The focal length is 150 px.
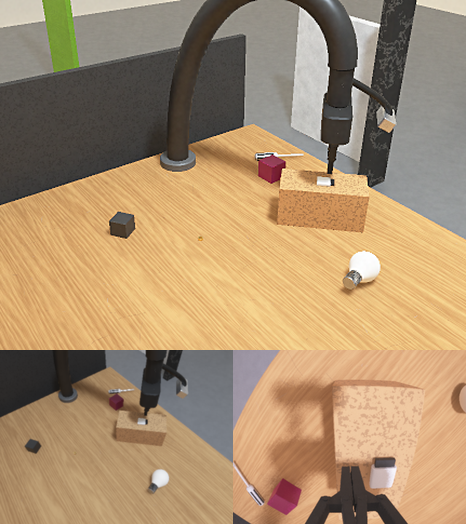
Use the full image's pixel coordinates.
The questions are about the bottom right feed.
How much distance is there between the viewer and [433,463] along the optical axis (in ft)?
0.888

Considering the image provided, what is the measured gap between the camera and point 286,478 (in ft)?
0.883

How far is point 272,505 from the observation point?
9.50 inches

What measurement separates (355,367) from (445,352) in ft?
0.502

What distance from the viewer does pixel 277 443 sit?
23.6 cm

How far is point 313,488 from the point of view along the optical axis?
0.282 meters

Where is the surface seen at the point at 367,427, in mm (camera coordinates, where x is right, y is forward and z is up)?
(17, 135, 9)

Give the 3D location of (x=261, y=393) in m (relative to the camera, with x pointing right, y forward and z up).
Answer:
(-0.134, 0.198, 0.069)

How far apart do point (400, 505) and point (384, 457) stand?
9.45 inches

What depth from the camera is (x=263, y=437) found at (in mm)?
230

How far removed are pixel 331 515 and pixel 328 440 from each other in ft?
0.660

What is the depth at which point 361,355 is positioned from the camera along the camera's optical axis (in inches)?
7.32

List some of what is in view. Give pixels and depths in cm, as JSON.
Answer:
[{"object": "box", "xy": [376, 430], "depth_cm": 13.7}, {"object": "plug", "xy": [382, 472], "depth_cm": 14.6}, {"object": "screwdriver", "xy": [250, 488], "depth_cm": 26.3}, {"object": "block", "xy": [284, 497], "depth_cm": 23.7}]

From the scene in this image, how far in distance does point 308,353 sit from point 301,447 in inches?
5.91

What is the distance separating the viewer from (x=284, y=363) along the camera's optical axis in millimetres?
183
